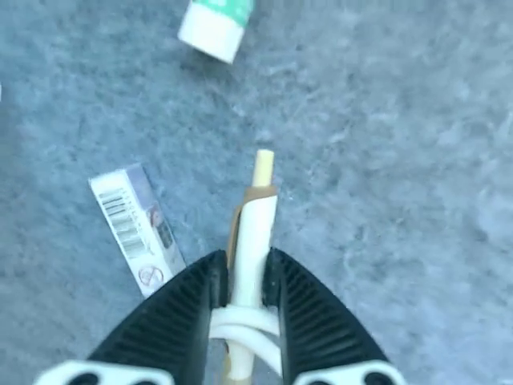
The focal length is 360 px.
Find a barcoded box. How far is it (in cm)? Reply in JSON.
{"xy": [137, 228], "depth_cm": 14.2}
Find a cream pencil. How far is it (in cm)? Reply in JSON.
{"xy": [255, 217], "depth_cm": 12.3}
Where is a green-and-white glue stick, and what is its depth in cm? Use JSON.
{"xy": [215, 24], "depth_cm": 11.6}
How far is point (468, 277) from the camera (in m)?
0.150
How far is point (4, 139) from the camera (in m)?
0.153
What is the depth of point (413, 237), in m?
0.147
